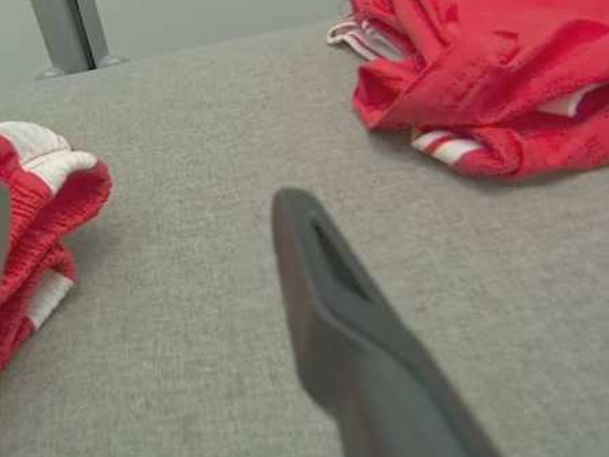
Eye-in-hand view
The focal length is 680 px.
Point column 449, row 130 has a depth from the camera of 26.5 centimetres.
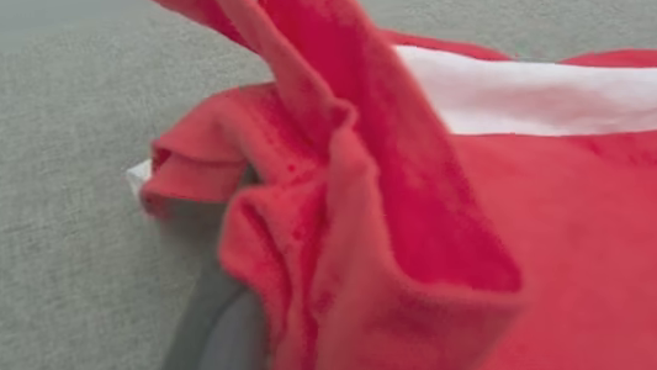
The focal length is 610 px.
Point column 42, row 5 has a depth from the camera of 53.3 centimetres.
